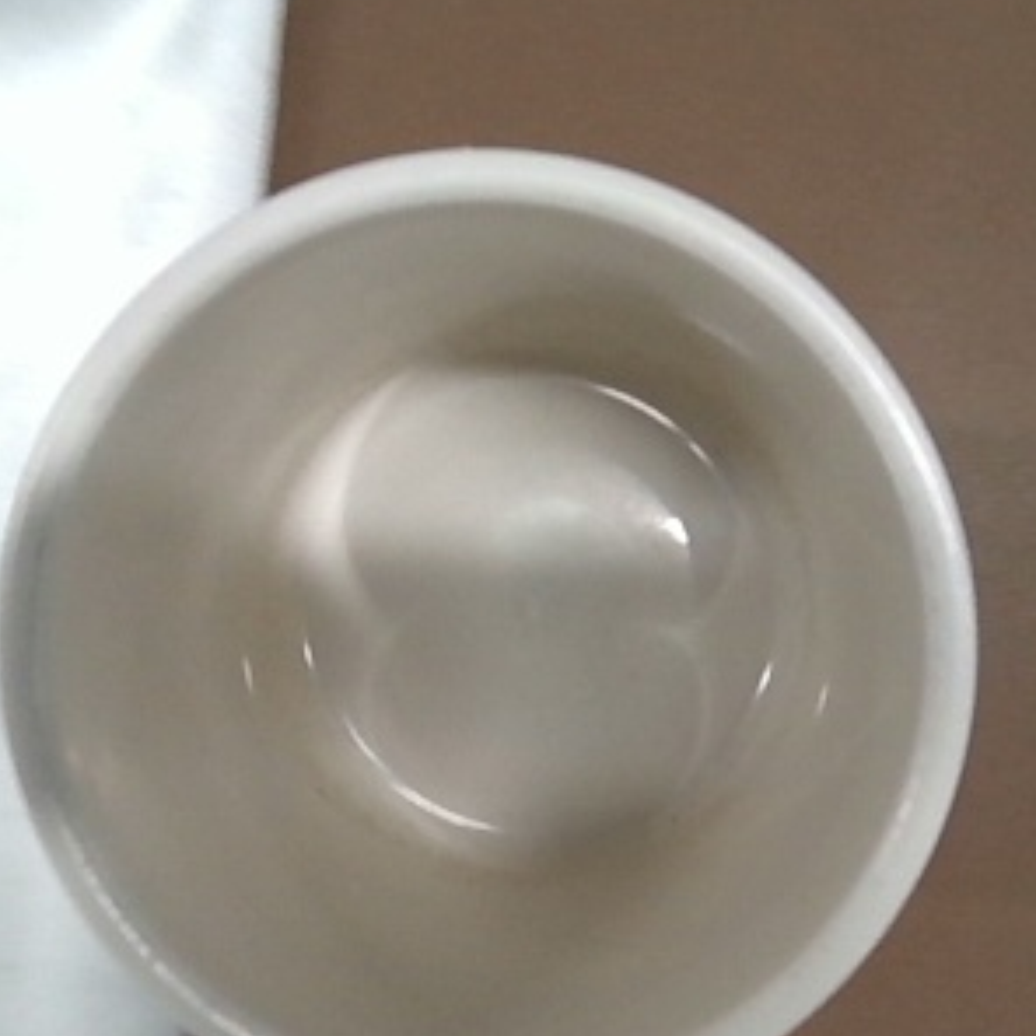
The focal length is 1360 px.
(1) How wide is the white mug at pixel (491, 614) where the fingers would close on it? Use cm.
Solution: 10.0 centimetres, roughly.
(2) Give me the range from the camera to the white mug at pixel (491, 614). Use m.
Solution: Depth: 0.208 metres.
